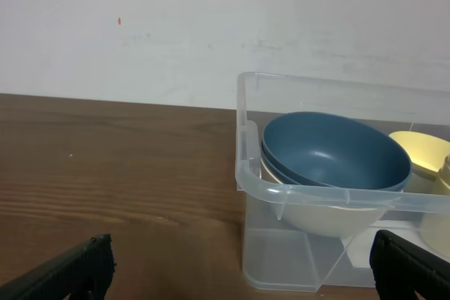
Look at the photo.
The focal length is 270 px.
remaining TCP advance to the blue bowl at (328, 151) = 27 centimeters.
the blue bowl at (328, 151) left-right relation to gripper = Right.
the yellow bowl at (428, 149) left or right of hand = Right.
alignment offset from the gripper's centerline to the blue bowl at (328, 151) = Right by 13 centimeters and down by 9 centimeters.
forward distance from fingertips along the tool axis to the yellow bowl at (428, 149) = 30 centimeters.
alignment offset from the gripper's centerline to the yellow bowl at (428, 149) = Right by 29 centimeters and down by 11 centimeters.
